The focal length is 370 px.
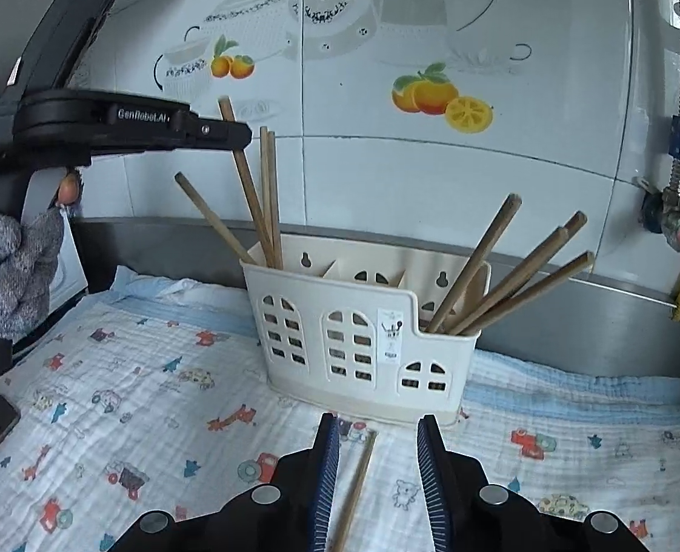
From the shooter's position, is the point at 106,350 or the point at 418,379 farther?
the point at 106,350

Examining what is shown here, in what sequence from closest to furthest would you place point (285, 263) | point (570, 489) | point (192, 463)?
point (570, 489), point (192, 463), point (285, 263)

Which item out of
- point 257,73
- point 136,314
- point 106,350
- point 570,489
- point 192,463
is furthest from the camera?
point 136,314

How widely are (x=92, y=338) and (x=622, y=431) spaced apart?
67.4 cm

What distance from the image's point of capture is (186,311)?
1.612ft

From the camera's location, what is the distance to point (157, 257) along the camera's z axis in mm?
539

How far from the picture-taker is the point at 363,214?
41.4 cm

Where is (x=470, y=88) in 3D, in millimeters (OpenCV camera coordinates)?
(119, -185, 311)

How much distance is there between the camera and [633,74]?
233 mm

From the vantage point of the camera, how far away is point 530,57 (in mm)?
274

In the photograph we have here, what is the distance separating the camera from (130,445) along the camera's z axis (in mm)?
293

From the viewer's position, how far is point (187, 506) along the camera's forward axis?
9.52 inches

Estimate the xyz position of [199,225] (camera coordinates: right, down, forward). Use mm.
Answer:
(-189, -72, 478)

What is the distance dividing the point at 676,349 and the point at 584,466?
20.0 cm

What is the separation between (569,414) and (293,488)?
340 mm

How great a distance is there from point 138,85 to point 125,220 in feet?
0.740

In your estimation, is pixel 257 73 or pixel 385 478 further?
pixel 257 73

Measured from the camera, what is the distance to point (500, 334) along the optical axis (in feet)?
1.250

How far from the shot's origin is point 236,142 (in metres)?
0.223

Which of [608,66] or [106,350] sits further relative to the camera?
[106,350]

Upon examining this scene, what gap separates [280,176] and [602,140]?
0.353 metres

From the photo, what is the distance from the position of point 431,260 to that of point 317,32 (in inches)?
10.69

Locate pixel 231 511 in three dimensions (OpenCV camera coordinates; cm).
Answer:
(-2.5, 5.0, 6.7)
